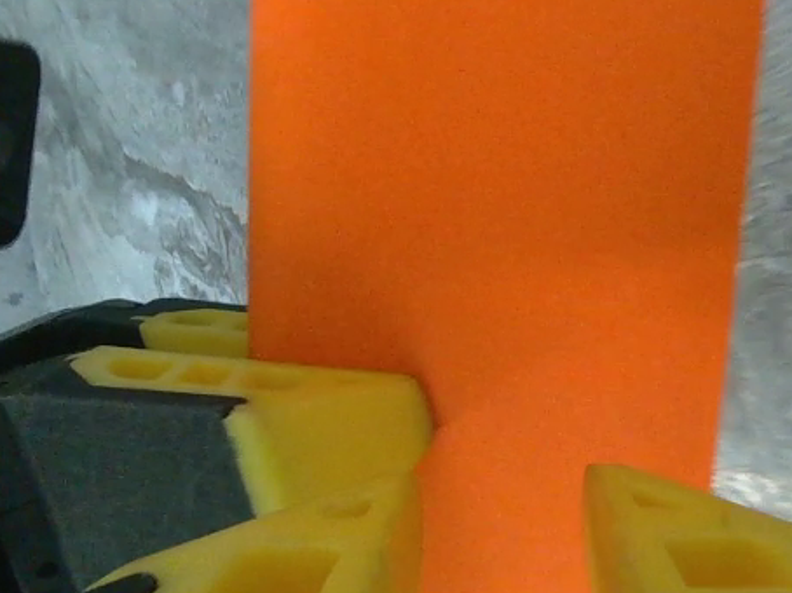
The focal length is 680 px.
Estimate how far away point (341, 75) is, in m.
0.127
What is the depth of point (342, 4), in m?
0.124
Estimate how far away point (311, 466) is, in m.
0.115
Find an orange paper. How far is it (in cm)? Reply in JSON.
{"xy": [506, 25], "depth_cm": 11.8}
